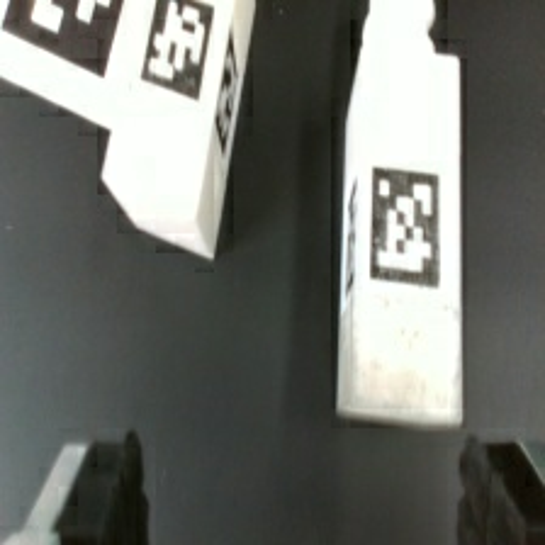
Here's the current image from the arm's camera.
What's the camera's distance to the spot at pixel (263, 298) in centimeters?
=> approximately 14.2cm
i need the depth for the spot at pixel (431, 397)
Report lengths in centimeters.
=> approximately 10.4cm
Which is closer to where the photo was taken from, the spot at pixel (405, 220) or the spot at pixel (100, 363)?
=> the spot at pixel (405, 220)
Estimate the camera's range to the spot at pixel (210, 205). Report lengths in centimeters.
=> approximately 13.1cm
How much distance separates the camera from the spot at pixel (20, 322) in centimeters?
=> approximately 14.3cm
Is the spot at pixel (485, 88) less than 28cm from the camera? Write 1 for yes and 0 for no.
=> 1
